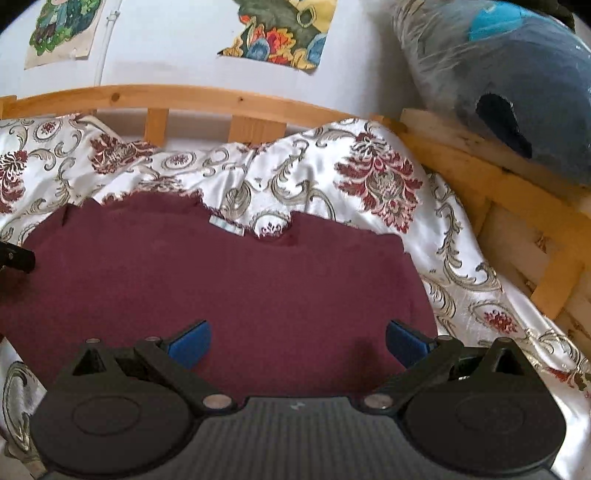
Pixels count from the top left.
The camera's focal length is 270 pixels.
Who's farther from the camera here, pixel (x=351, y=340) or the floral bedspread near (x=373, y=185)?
The floral bedspread near (x=373, y=185)
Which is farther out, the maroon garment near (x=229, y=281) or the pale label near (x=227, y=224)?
The pale label
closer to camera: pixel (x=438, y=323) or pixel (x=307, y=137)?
Pixel (x=438, y=323)
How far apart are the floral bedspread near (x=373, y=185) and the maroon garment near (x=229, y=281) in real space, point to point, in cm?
~26.8 cm
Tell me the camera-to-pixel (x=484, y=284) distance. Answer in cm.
~28.3 cm
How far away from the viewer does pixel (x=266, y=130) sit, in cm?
~55.0 cm
